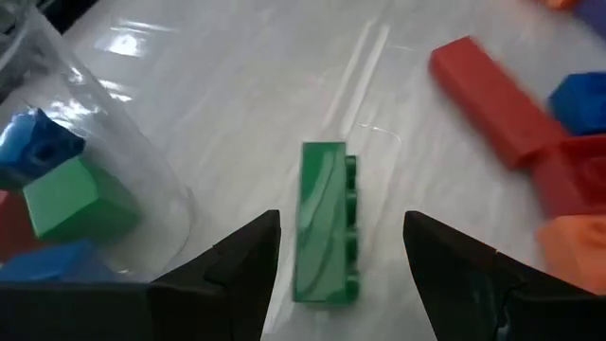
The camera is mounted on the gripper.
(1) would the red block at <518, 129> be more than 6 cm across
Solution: No
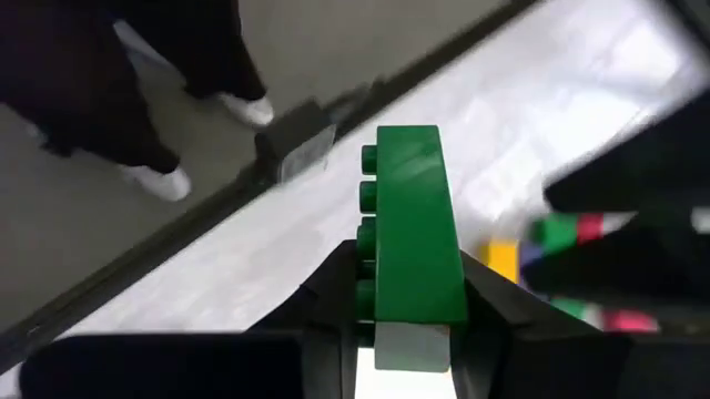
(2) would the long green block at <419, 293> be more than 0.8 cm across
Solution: Yes
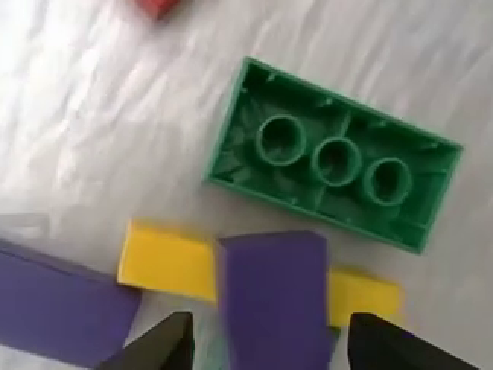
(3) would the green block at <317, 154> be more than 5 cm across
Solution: No
